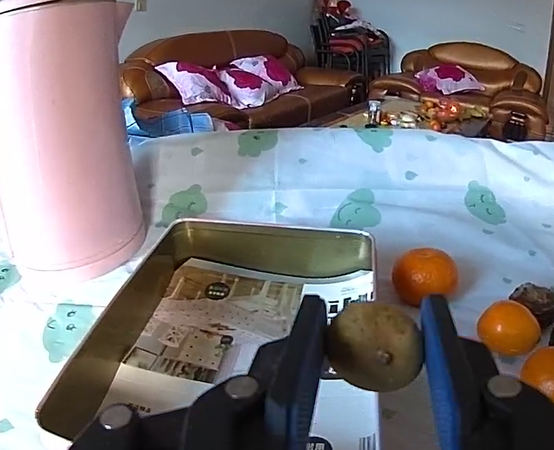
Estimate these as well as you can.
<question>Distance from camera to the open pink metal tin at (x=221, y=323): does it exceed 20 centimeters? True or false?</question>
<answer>True.</answer>
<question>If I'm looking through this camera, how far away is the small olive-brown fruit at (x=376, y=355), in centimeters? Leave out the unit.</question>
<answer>10.4</answer>
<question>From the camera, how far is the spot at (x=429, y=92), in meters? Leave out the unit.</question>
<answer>3.183</answer>
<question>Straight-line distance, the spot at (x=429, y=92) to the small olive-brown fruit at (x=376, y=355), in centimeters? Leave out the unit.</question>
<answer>349.7</answer>
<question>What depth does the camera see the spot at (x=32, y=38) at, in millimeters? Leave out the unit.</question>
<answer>247</answer>
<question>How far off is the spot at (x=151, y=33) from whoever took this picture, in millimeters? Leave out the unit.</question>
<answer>2714</answer>
